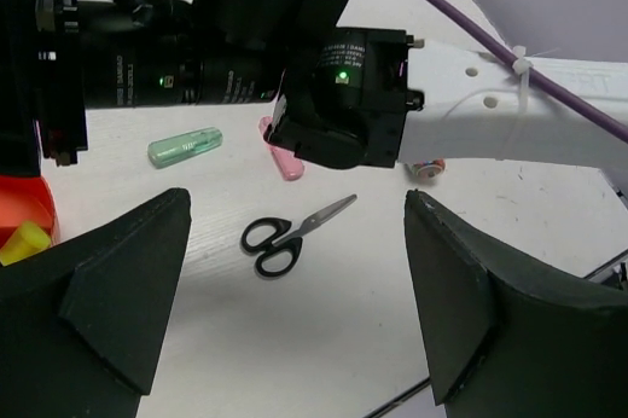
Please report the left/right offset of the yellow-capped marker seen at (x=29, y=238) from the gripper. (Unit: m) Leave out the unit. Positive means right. -0.201
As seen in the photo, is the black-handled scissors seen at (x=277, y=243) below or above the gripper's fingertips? below
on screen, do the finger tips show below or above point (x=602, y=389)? above
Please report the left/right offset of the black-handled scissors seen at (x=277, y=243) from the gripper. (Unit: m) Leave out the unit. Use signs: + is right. -0.033
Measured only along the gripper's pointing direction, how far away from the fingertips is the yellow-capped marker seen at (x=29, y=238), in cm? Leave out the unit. 8.1
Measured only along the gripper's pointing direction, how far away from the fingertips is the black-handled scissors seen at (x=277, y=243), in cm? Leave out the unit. 16.1
